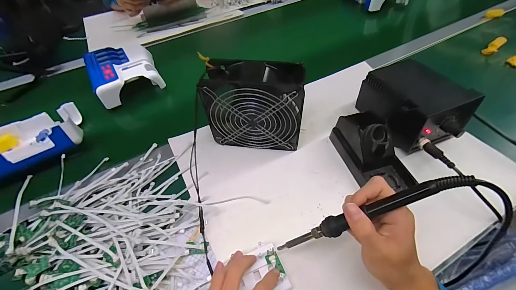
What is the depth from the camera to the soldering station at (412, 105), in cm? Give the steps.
Edges: (361, 82), (463, 133)
Actual size parallel to the image plane ≈ 19.8 cm
Apparent size = √((463 - 361)² + (133 - 82)²) = 114 px
Focal length ≈ 240 px
Depth = focal length · actual size / apparent size = 240 · 19.8 / 114 = 41.7 cm
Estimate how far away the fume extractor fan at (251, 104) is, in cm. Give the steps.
Edges: (198, 96), (304, 96)
Actual size parallel to the image plane ≈ 17.2 cm
Apparent size = 304 - 198 = 106 px
Depth = focal length · actual size / apparent size = 240 · 17.2 / 106 = 38.9 cm
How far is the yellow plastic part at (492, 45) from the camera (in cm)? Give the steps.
Edges: (484, 55), (505, 37)
Actual size parallel to the image plane ≈ 6.8 cm
Apparent size = √((505 - 484)² + (55 - 37)²) = 28 px
Depth = focal length · actual size / apparent size = 240 · 6.8 / 28 = 58.3 cm
